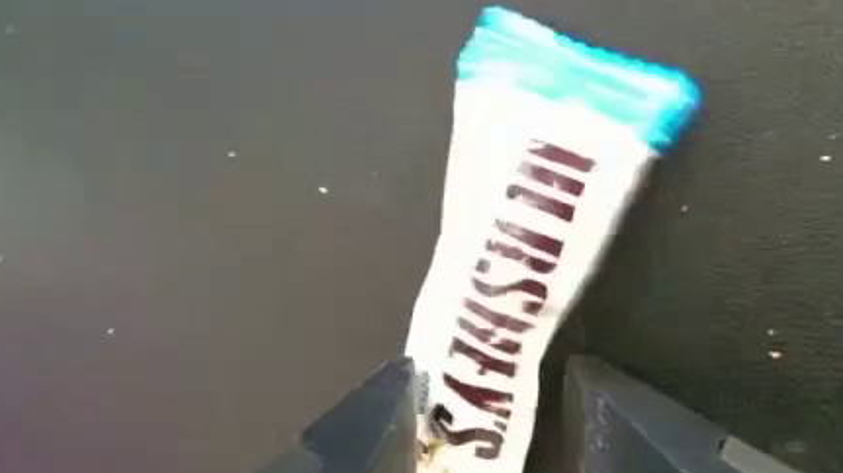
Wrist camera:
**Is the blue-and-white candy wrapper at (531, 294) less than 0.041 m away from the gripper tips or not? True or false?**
true

